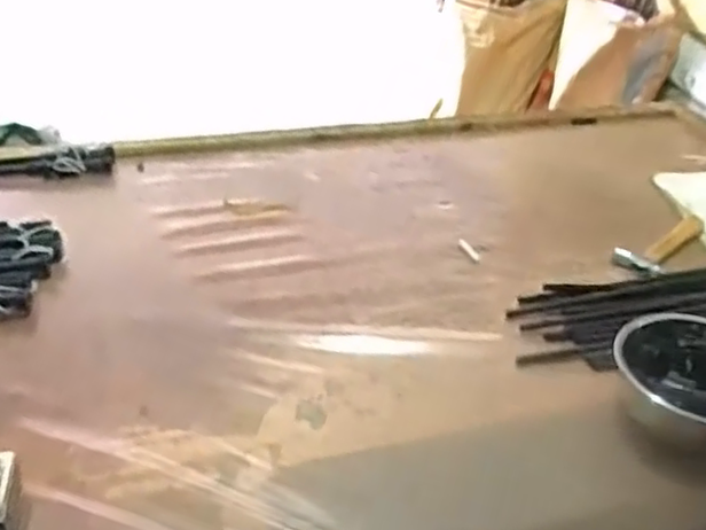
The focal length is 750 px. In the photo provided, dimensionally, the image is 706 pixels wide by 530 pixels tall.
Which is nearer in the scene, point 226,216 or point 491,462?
point 491,462

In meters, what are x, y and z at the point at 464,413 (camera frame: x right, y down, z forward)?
(0.101, 0.134, 0.681)

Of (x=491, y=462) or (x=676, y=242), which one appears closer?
(x=491, y=462)

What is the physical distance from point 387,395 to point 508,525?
170mm

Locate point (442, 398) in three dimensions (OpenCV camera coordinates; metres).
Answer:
(0.083, 0.124, 0.697)

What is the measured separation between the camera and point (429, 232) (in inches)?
37.36

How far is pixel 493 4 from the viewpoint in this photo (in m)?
2.293

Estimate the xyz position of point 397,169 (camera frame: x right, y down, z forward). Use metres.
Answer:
(0.063, -0.136, 1.072)

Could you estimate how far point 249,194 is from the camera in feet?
3.240

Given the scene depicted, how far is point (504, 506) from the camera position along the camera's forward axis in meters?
0.594

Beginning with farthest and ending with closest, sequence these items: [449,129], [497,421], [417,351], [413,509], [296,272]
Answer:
[449,129], [296,272], [417,351], [497,421], [413,509]

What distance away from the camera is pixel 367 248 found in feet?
3.034

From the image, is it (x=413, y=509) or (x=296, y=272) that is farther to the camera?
(x=296, y=272)

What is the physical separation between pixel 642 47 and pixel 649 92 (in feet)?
0.408

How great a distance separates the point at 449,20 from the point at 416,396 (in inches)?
67.43

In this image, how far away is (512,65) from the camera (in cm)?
232.1

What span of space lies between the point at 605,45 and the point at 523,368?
5.256ft

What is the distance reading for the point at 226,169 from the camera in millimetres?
1018

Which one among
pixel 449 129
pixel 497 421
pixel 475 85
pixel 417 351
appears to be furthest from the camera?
pixel 475 85

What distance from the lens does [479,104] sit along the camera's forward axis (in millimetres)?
2375

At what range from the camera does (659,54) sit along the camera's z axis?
6.526 ft

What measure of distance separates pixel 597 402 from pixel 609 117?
715mm

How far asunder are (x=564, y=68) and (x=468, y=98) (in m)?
0.324
